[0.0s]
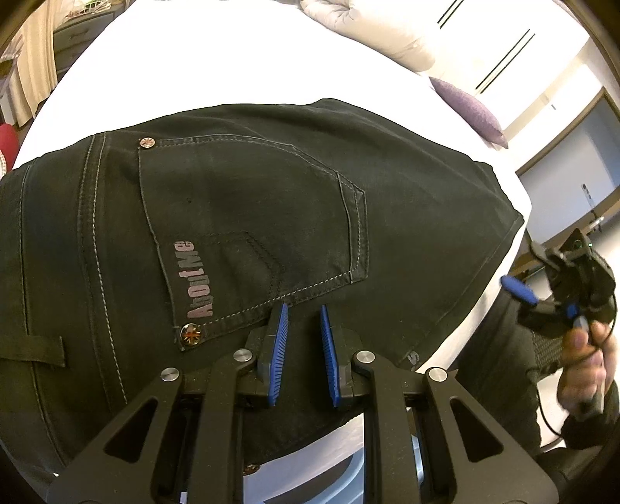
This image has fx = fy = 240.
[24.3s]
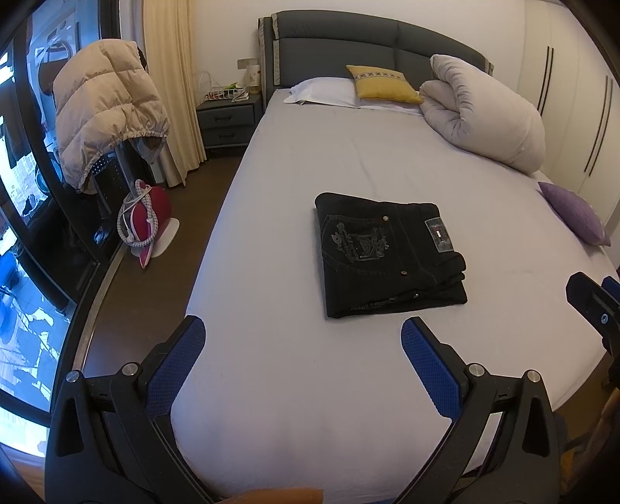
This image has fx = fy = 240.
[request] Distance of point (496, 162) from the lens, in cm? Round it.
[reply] 85
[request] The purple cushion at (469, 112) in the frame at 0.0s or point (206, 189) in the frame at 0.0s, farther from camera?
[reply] purple cushion at (469, 112) in the frame at 0.0s
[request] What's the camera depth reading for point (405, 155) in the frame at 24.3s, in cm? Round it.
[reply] 74
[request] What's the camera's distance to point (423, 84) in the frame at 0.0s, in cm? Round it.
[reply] 75
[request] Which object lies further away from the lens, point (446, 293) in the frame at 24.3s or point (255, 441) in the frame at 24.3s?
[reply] point (446, 293) in the frame at 24.3s
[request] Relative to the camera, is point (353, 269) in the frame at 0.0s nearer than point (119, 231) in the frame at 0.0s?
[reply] No
